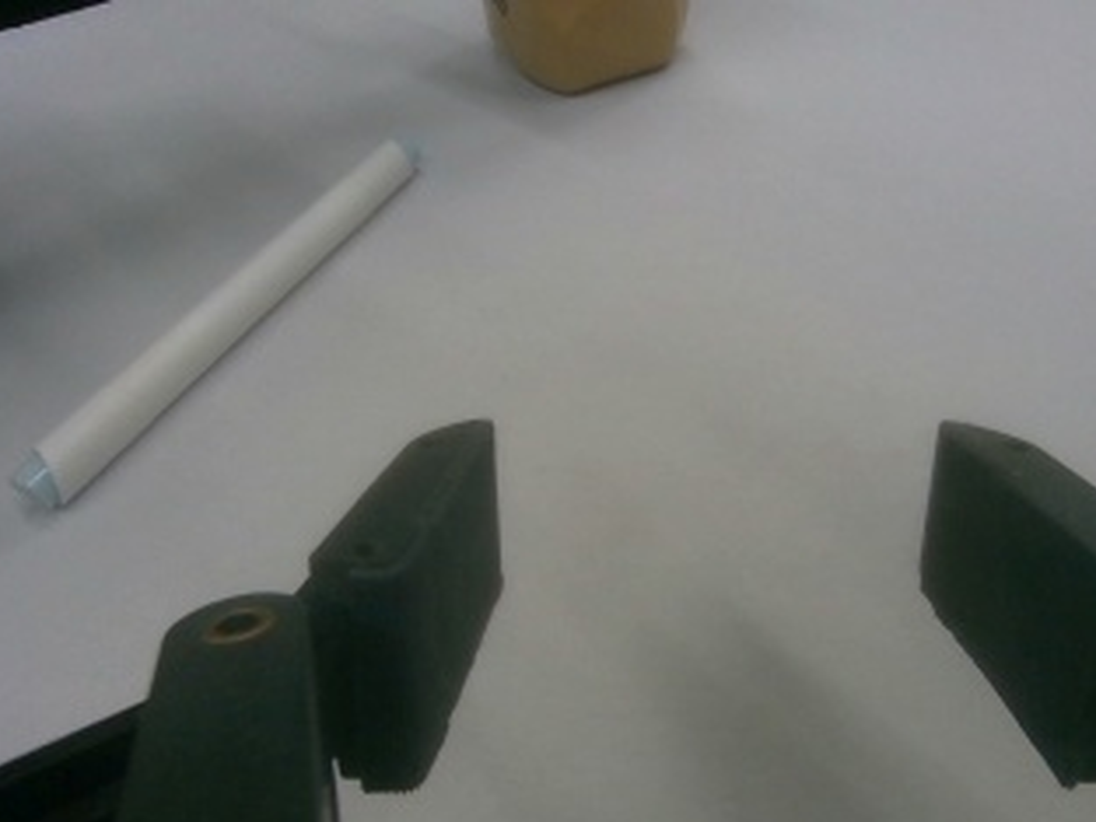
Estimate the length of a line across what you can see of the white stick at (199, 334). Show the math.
Actual span ≈ 13.7 cm
Opposite edges: (30, 494), (399, 147)
Apparent span = √((399 - 30)² + (494 - 147)²) = 507 px
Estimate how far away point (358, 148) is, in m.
0.258
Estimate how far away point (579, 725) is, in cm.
12.9
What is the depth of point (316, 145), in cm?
26.1
